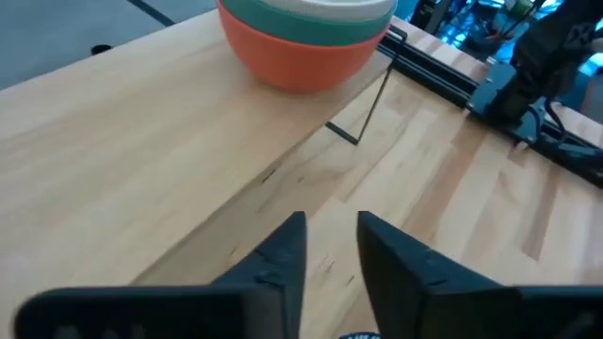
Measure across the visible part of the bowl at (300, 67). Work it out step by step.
Real size ≈ 11.5 cm
Edges: (228, 41), (365, 63)
Apparent size = √((365 − 228)² + (63 − 41)²) = 139 px
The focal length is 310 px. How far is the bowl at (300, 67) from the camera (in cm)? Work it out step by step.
Depth = focal length × real size ÷ apparent size = 310 × 11.5 ÷ 139 = 25.6 cm
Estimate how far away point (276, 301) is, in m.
0.05
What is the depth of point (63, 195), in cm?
19.9
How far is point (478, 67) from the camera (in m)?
0.66
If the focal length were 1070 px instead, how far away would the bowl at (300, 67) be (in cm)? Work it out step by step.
Depth = focal length × real size ÷ apparent size = 1070 × 11.5 ÷ 139 = 88.5 cm
